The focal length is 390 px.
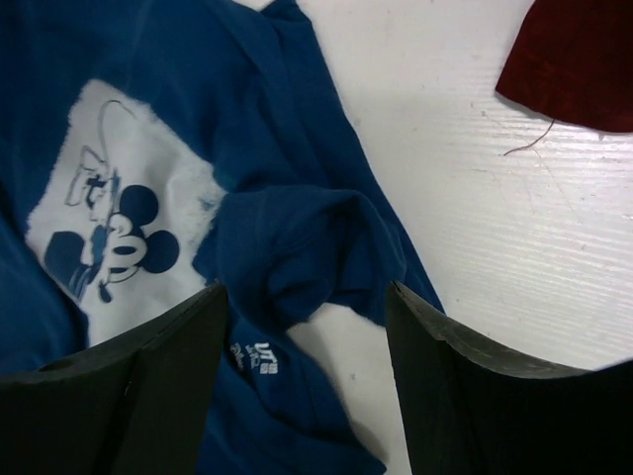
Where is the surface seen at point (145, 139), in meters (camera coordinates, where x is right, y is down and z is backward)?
(-0.109, -0.064, -0.245)

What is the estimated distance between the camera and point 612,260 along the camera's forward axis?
169 millimetres

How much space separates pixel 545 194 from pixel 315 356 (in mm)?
148

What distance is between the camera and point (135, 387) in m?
0.077

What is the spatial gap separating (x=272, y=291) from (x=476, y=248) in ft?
0.343

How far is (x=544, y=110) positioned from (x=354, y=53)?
104 mm

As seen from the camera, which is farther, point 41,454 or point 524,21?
point 524,21

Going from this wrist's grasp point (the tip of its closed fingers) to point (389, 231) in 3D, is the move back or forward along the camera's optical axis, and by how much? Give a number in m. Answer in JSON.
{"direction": "forward", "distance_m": 0.042}

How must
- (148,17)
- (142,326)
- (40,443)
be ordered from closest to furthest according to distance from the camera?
(40,443) < (142,326) < (148,17)

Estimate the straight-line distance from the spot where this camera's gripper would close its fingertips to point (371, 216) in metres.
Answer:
0.050

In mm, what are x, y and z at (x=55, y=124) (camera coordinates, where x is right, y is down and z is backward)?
(-199, -88, -293)

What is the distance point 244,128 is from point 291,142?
0.109 ft

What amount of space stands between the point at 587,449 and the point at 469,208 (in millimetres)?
163

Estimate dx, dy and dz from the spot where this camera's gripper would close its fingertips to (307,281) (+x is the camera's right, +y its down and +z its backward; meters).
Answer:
(0.000, 0.001, -0.048)

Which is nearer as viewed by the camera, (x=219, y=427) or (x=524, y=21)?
(x=524, y=21)

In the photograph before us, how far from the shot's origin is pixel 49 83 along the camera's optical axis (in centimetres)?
29.0

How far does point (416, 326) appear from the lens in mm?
102

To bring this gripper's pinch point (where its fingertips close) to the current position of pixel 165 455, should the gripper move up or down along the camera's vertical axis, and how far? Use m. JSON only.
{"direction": "down", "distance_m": 0.032}

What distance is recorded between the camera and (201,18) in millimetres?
229

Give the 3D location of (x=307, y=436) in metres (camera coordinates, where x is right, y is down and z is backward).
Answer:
(-0.006, 0.111, -0.219)

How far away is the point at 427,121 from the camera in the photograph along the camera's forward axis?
0.664 feet

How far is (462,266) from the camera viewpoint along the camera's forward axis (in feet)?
0.639

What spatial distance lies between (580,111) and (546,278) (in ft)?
0.245

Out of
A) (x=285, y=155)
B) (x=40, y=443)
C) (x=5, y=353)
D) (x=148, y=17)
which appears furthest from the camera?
(x=5, y=353)

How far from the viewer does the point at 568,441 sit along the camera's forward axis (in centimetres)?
4.5

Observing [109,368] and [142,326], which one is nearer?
[109,368]

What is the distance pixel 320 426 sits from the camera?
22.1 cm
